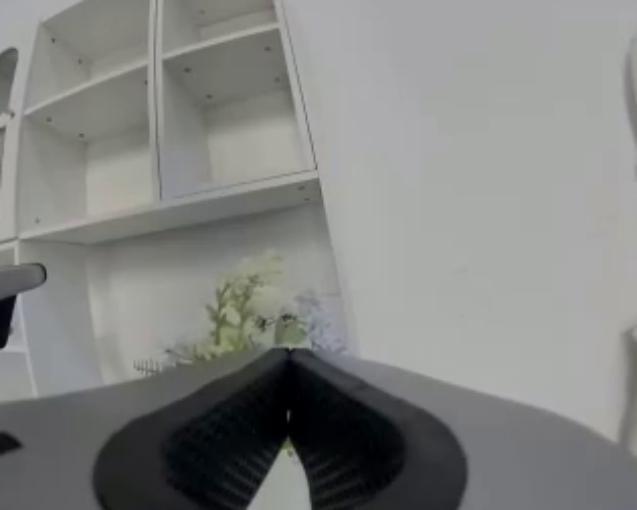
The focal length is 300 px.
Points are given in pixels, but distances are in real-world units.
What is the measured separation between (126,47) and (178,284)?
0.781 meters

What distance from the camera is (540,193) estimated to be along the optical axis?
68.2 cm

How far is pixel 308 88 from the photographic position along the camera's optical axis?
0.705 m

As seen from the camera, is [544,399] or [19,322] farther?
[544,399]

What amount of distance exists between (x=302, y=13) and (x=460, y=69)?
1.532 ft

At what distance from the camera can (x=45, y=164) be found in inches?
23.48

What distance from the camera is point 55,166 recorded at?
0.633 meters

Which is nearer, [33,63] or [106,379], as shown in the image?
[33,63]

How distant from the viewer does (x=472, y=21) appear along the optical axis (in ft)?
2.202

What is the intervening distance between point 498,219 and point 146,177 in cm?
92.5

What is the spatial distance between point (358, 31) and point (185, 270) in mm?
803

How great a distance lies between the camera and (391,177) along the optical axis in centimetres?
70.5

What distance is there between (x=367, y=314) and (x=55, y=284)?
77.8cm

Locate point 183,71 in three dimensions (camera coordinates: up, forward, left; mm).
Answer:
(397, 554, 297)

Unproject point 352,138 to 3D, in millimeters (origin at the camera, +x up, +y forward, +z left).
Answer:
(282, 707, -87)

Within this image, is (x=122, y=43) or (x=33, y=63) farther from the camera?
(x=122, y=43)

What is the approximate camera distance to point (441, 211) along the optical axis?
2.300 feet

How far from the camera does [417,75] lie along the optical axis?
0.689 metres

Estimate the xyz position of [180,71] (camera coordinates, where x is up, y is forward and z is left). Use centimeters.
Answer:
(39.6, 55.1, 30.0)

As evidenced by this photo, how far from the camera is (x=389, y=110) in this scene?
2.288 feet

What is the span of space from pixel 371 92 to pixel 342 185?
0.836 ft
